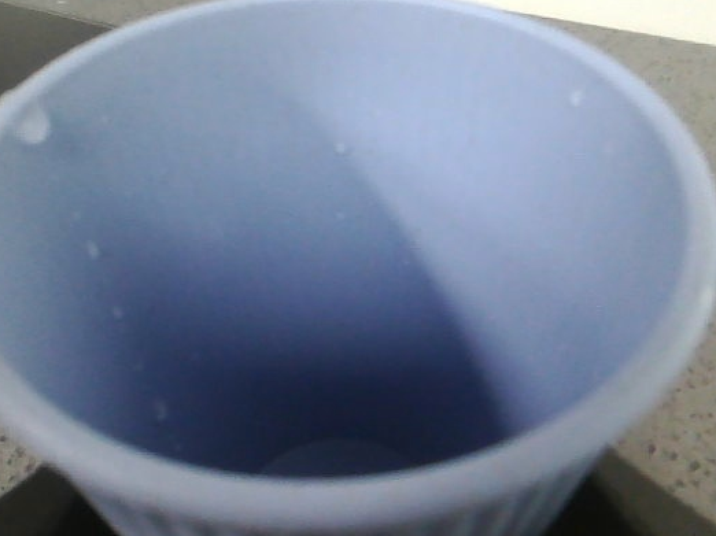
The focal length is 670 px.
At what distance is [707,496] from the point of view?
160 mm

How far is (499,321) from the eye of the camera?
0.11 m

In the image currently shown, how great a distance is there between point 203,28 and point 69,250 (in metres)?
0.04

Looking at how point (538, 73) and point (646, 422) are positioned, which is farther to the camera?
point (646, 422)

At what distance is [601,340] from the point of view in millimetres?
86

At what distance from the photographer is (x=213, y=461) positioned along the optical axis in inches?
3.64

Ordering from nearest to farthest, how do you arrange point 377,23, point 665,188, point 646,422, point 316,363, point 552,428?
1. point 552,428
2. point 665,188
3. point 377,23
4. point 316,363
5. point 646,422

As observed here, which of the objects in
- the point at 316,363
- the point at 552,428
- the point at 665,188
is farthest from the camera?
the point at 316,363

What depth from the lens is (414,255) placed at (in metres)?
0.12

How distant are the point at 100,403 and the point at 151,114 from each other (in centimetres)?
4.1

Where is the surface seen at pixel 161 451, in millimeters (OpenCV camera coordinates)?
(-33, 30, 111)

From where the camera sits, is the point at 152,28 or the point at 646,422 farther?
the point at 646,422

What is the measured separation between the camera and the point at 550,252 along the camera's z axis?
0.320ft

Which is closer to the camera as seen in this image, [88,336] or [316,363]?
[88,336]

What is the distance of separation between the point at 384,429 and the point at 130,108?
0.09m

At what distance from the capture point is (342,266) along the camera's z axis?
12.6 cm

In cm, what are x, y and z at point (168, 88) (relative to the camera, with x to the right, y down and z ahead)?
(-2.7, -2.6, 9.5)

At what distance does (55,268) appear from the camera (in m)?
0.08

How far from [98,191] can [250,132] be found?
0.084 feet

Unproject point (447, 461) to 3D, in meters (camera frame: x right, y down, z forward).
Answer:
(0.013, 0.028, 0.099)

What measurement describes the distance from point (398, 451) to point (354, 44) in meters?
0.09

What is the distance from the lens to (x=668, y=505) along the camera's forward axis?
0.251 feet

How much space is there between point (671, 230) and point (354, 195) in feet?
0.18
